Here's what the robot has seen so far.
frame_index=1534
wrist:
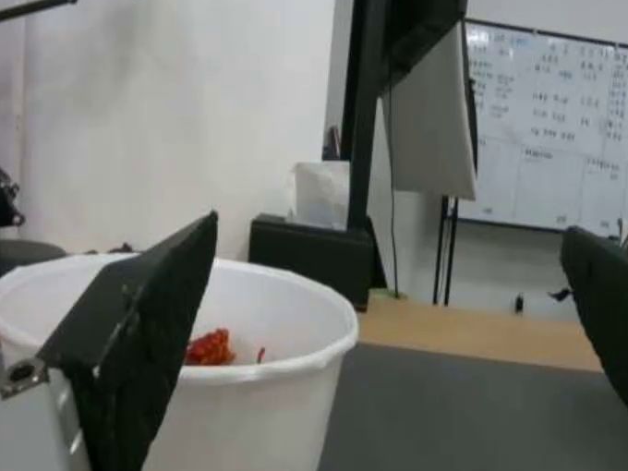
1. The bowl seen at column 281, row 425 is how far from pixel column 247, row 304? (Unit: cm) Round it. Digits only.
18
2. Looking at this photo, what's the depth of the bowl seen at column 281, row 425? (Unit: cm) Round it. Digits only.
25
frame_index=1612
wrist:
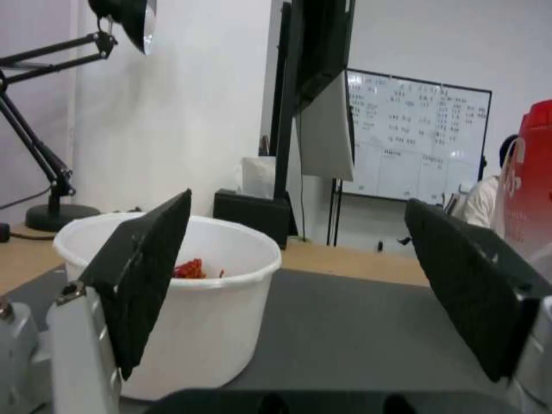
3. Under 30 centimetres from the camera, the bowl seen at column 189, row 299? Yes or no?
yes
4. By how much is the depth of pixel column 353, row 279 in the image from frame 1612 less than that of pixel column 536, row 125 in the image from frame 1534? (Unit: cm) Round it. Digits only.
220
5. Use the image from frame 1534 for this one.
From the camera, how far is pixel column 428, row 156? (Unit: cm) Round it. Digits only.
196
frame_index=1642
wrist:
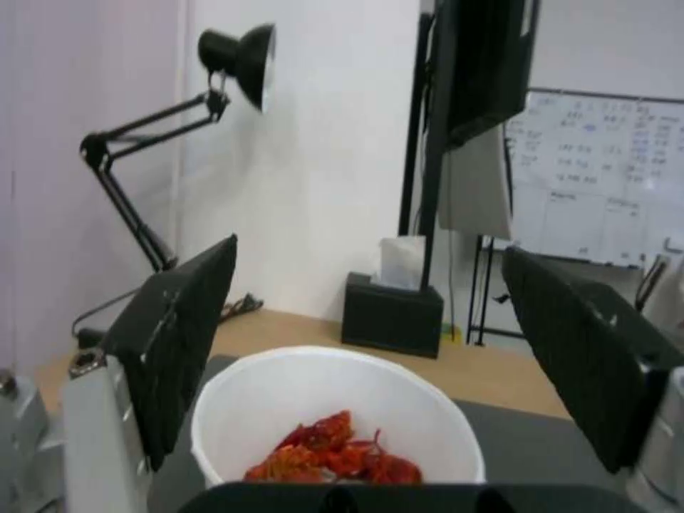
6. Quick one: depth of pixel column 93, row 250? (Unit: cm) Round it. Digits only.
85
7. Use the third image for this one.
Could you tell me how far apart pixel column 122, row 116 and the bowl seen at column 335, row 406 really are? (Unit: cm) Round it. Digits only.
77
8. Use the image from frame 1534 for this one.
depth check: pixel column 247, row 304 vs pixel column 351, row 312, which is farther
pixel column 247, row 304
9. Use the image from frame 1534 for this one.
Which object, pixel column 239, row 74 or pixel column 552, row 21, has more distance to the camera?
pixel column 552, row 21
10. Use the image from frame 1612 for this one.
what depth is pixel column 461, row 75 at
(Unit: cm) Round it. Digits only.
296
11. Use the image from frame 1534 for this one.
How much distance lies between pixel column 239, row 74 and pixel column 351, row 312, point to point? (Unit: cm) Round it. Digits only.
59
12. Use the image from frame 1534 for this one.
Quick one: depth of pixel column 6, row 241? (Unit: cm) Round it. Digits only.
74
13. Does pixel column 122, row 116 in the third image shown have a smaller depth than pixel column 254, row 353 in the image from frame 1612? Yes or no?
no
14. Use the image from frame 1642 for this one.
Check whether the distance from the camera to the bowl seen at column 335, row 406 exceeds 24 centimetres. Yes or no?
yes
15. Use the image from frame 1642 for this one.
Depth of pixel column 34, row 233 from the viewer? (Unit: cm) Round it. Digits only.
85
